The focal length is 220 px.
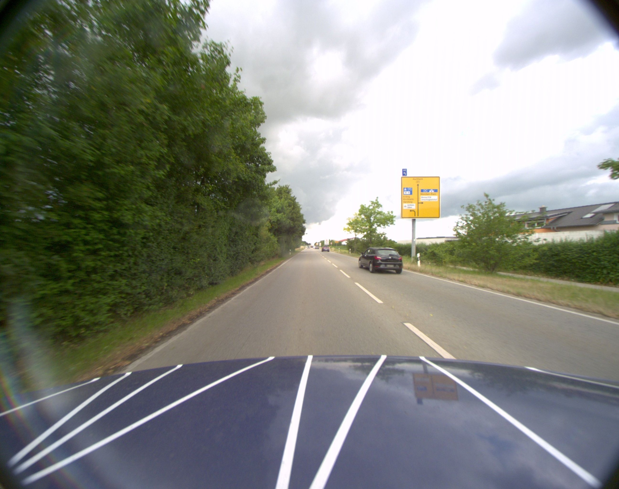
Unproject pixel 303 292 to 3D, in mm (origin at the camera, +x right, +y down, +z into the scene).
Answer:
(-250, 1606, 7609)

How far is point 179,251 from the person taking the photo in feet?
20.4

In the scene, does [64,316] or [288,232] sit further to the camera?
[288,232]

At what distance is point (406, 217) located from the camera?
18.3 metres

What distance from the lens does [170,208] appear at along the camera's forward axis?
19.2 feet

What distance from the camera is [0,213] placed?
7.73 feet

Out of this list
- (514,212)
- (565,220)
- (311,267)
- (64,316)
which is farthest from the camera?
(565,220)

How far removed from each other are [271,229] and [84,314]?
60.0 feet

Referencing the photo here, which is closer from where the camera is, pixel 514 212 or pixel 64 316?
pixel 64 316

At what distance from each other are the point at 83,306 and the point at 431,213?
813 inches

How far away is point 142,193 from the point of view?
13.5 ft

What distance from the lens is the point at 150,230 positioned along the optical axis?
4.30 m

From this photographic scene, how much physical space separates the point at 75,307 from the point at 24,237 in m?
1.38

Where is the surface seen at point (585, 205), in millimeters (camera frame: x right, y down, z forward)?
(32712, -4897, 25829)

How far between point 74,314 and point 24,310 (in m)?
0.74

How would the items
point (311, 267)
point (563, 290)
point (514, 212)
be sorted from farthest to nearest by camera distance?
point (311, 267)
point (514, 212)
point (563, 290)

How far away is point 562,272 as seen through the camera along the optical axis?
461 inches

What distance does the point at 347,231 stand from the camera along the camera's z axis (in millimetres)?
37645

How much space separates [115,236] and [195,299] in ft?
10.9

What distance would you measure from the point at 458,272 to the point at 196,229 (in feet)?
45.0

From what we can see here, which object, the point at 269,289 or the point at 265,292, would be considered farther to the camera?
the point at 269,289

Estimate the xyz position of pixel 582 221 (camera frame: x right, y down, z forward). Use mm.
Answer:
(28967, -2673, 23173)

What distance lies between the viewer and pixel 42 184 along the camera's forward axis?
2.80 m
